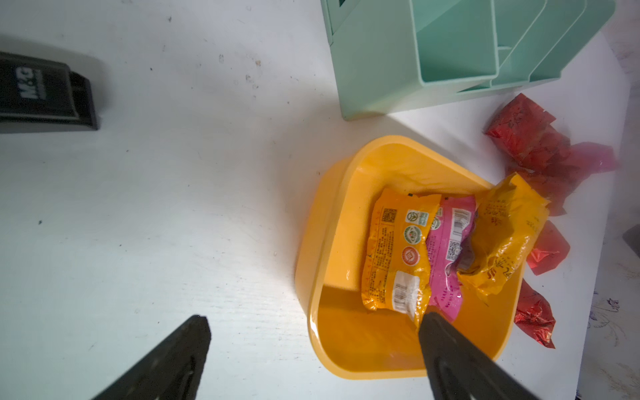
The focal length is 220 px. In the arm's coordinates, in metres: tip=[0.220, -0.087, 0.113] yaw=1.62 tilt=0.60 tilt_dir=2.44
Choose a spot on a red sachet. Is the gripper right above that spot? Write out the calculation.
Red sachet: pixel (534, 320)
Where the gripper would land: (265, 256)
Offset right in the picture ≈ 0.376 m
Offset up in the picture ≈ -0.125 m
Picture right, in the arm's axes = (cos(yaw), sin(yaw)) = (cos(1.62), sin(1.62)) = (-0.049, 0.999)
Picture up, in the arm's axes = (-sin(yaw), cos(yaw)) = (-0.999, -0.049)
Move = offset right × picture right + offset up × picture up = 0.376 × (-0.049, 0.999) + (-0.125) × (-0.999, -0.049) = (0.106, 0.382) m
Target = tip + move = (0.220, -0.087) + (0.106, 0.382) = (0.326, 0.295) m
Length of the move = √(0.106² + 0.382²) = 0.396 m
Lined up (within 0.02 m)? 0.396 ≥ 0.02, so no
